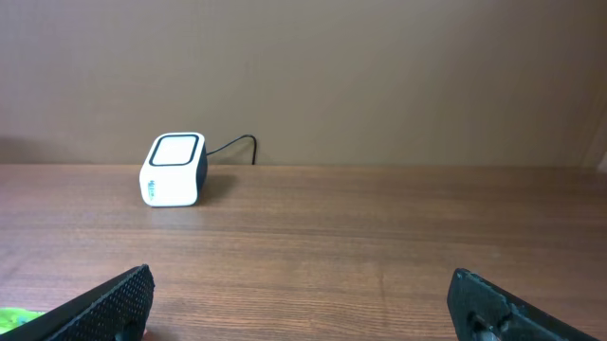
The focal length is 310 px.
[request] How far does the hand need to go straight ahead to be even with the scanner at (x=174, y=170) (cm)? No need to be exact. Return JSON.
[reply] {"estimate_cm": 36}
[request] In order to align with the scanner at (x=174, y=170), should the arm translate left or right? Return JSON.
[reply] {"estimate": "left"}
